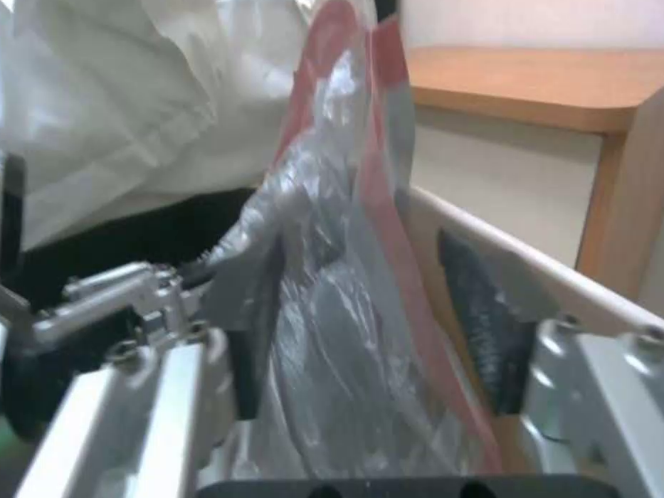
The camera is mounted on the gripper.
[request] The spot at pixel (563, 115) — depth?
[reply] 24.7 cm
[request] The spot at pixel (620, 26) — depth?
[reply] 46.1 cm
[request] Checking: how far is the spot at pixel (49, 185) from my camera right now?
[reply] 35.4 cm
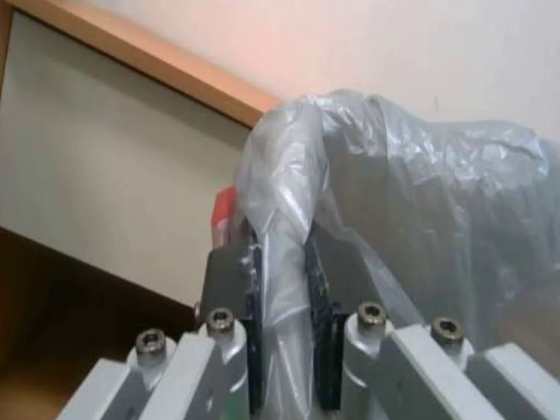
[request] The spot at pixel (290, 10) — depth?
[reply] 62.0 cm
[request] The spot at pixel (336, 398) — depth?
[reply] 10.8 cm
[request] Checking: how far is the spot at pixel (153, 79) from my camera right now?
[reply] 31.4 cm
